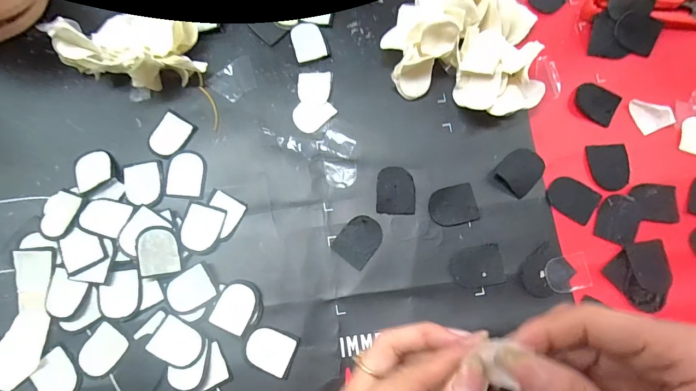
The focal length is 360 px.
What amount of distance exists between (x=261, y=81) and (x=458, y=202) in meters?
0.171

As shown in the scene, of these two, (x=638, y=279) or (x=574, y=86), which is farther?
(x=574, y=86)

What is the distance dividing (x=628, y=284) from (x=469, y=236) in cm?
10.8

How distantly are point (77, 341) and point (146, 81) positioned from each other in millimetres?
180

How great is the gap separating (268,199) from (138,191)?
91 millimetres

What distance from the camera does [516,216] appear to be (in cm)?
25.6

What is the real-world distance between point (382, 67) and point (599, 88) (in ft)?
0.541

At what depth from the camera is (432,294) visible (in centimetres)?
24.7

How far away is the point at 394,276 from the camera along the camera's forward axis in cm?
24.9

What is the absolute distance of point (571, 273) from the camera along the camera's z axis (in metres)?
0.245

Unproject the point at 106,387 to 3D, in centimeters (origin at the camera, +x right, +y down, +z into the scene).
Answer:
(-15.4, 12.3, 23.2)

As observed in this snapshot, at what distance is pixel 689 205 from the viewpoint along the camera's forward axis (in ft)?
0.852

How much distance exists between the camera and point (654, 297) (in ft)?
0.789

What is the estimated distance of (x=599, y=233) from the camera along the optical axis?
0.254 meters

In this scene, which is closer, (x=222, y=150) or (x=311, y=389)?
(x=311, y=389)

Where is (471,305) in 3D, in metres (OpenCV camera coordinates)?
(0.084, 0.074, 0.245)

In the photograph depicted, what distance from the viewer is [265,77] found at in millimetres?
276

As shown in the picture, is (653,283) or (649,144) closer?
(653,283)

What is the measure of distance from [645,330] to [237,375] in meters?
0.221

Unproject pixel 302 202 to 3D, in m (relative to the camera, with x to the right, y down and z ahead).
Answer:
(-0.033, 0.005, 0.260)

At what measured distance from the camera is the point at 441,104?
0.273 metres
